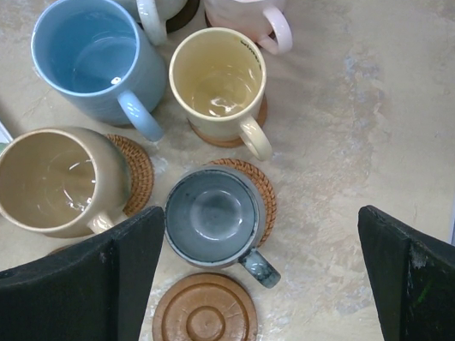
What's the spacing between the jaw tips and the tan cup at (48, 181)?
approximately 10.6 inches
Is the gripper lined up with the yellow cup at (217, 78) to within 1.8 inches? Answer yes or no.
no
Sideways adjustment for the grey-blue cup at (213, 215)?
left by 2.0 inches
